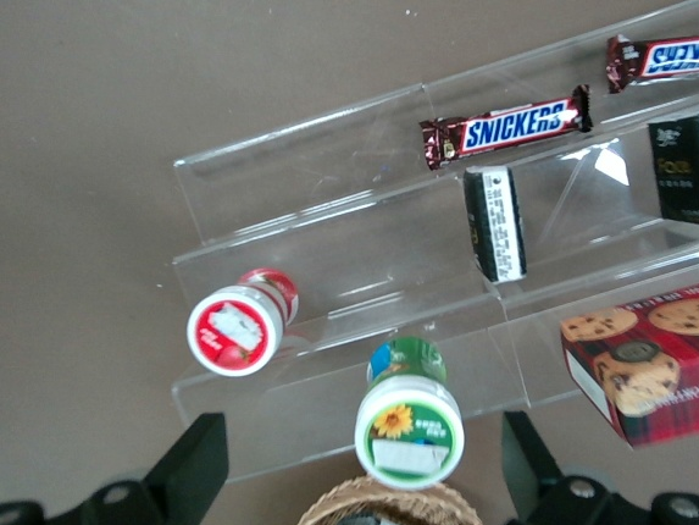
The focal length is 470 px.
Teleop check: in the wrist view, should I jog up or down to line up with the green gum seen at (x=410, y=423), and how far?
(A) 0.038 m down
(B) 0.038 m up
(A) 0.038 m down
Relative to the gripper, how far over to the left or right is the green gum seen at (x=410, y=423) in m?
0.016 m right.
How much farther forward along the tool axis is the green gum seen at (x=410, y=423) than the fingertips?
(A) 0.070 m
(B) 0.122 m
(A) 0.070 m
